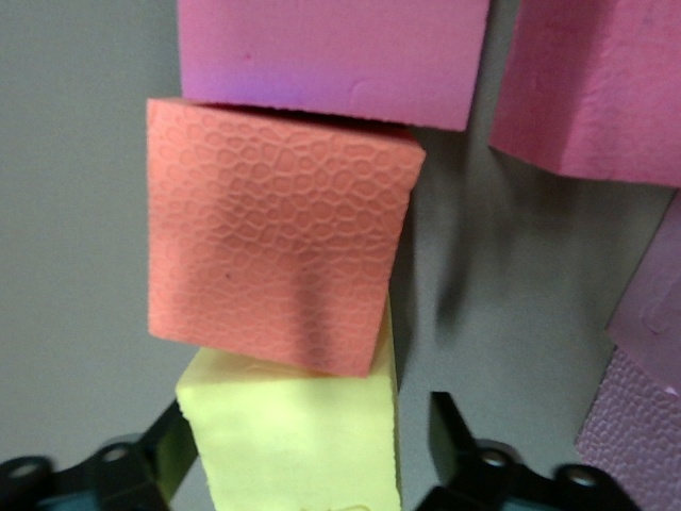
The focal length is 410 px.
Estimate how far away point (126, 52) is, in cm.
13.6
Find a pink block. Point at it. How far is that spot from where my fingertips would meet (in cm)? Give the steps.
Where the fingertips would meet: pixel (318, 416), depth ≈ 16.4 cm
Pink block: pixel (396, 61), depth ≈ 8.0 cm
Ahead = object depth − fingertip depth = 8.0 − 16.4 = -8.4 cm
Right of the fingertips ≈ 2.1 cm
Down from the fingertips ≈ -10.1 cm
Total distance = √(ahead² + right² + down²) = √((-8.4)² + 2.1² + (-10.1)²) = 13.3 cm
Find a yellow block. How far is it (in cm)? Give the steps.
Location: (292, 439)
Edge pixels: (184, 416), (394, 408)
Span in pixels = √((394 − 184)² + (416 − 408)²) = 210 px
Real span ≈ 6.1 cm
Depth = focal length × real span / span in pixels = 410 × 6.1 / 210 = 11.9 cm
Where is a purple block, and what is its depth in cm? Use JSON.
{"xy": [630, 437], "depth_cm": 15.3}
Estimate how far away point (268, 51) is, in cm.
8.1
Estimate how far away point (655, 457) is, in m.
0.141
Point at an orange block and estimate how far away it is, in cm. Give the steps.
Location: (278, 208)
Edge pixels: (149, 218), (393, 254)
Span in pixels = √((393 − 149)² + (254 − 218)²) = 247 px
Real span ≈ 5.7 cm
Depth = focal length × real span / span in pixels = 410 × 5.7 / 247 = 9.5 cm
